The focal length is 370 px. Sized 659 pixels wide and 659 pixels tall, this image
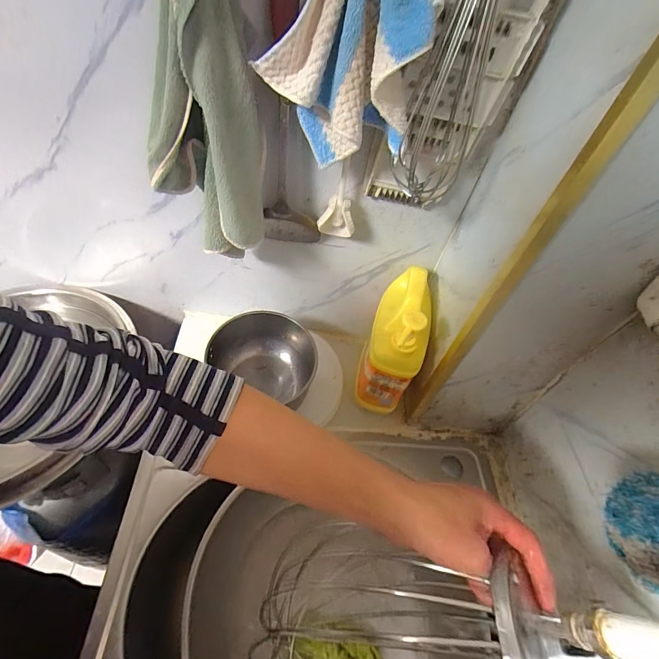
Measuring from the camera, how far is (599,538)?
17.07 inches

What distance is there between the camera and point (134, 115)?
1.526 feet

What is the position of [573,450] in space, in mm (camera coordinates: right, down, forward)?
(282, 137, 469)

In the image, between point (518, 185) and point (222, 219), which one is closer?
point (518, 185)

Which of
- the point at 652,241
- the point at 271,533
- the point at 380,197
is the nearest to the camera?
the point at 652,241

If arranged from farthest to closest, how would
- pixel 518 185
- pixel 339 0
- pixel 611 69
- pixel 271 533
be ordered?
pixel 271 533 → pixel 518 185 → pixel 339 0 → pixel 611 69

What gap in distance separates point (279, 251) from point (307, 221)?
0.103 metres

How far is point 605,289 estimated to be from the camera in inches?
14.32

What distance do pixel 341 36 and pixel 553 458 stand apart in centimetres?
53.1

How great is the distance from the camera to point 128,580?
1.562ft

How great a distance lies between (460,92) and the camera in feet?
1.124

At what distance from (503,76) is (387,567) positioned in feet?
2.012

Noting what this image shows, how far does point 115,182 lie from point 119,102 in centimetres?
13.2

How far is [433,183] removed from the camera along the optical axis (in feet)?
1.226

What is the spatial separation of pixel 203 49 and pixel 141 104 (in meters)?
0.231

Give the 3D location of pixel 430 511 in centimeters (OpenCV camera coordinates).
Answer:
(7.4, 13.4, 29.6)

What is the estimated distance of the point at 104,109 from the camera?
458mm

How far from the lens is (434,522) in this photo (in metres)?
0.293

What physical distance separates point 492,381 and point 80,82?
0.618 meters

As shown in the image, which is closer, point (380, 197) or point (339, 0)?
point (339, 0)

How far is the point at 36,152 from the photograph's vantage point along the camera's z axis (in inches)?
16.83

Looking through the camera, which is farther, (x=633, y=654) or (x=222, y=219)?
(x=222, y=219)

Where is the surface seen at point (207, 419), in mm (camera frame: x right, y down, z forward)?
(-92, 65, 275)
